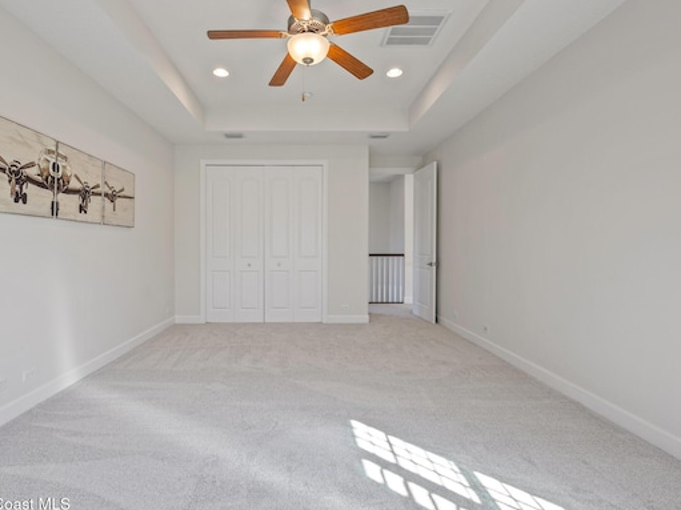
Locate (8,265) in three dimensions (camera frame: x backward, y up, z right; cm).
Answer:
(-216, -7, -214)

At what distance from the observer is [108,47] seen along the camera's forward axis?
2515 millimetres

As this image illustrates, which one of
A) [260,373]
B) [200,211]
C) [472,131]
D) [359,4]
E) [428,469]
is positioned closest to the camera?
[428,469]

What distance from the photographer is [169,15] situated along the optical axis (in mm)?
2646

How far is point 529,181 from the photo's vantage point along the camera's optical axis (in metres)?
3.27

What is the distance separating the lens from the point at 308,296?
5.40 metres

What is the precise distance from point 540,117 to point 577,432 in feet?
7.78

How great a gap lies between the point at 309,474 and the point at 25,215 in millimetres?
2445

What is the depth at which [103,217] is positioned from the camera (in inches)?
124

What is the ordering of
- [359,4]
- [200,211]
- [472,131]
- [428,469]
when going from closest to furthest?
[428,469]
[359,4]
[472,131]
[200,211]

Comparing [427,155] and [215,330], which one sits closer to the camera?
[215,330]

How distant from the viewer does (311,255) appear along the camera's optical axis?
5361mm

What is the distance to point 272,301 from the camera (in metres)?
5.34

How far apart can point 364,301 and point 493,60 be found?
11.4ft

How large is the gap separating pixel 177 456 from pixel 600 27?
12.1 ft

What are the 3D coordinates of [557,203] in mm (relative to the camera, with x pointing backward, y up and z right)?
(-2945, 414, 1695)

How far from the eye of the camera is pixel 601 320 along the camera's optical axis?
2.55 m

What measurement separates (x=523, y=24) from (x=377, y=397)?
2.79 meters

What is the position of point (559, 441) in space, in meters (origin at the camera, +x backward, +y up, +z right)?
(-2.19, -1.07, 1.24)

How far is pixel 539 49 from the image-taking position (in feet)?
9.18

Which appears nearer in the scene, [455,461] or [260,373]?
[455,461]

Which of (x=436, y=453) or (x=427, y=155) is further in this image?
(x=427, y=155)

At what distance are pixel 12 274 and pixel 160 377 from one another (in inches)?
53.3
